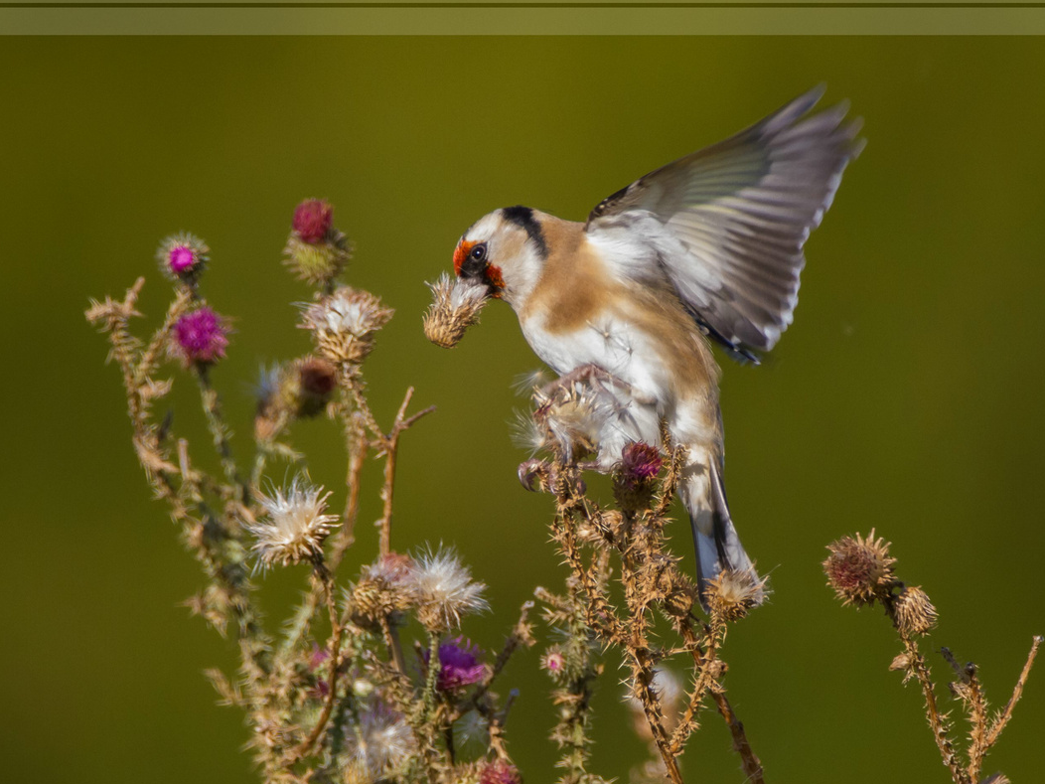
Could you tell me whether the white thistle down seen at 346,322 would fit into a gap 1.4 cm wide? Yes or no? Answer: no
